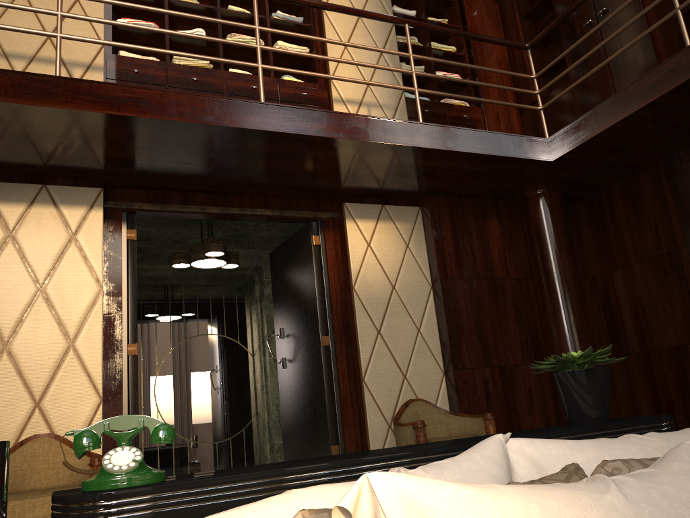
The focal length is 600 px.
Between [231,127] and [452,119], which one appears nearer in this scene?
[231,127]

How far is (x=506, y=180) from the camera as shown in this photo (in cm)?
409

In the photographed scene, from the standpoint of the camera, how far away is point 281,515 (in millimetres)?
887

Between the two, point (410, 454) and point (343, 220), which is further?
point (343, 220)

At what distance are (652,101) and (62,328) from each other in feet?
10.9

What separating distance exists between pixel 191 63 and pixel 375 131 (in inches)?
59.3

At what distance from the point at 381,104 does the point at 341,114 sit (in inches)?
46.1

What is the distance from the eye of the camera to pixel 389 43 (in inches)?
180

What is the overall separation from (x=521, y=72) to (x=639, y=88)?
183 centimetres

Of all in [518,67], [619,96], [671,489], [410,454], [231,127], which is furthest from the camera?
[518,67]

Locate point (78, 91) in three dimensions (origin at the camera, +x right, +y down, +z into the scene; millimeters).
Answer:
(-1215, -764, 2725)

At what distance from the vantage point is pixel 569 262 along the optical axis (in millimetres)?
4026

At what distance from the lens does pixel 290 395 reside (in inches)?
167

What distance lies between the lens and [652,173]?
4079 millimetres

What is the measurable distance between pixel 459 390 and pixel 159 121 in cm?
242

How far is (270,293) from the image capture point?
5.31 m

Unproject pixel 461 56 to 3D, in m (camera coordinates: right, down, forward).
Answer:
(0.99, -1.72, 5.07)

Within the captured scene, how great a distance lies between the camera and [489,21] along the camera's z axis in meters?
5.17

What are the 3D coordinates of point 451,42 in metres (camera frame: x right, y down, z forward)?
(0.93, -1.89, 5.22)

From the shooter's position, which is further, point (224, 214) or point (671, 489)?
point (224, 214)

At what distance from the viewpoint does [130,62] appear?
3733mm

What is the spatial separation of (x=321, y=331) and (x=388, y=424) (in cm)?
72

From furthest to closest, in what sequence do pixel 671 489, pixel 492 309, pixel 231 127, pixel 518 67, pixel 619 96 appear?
pixel 518 67 → pixel 492 309 → pixel 619 96 → pixel 231 127 → pixel 671 489
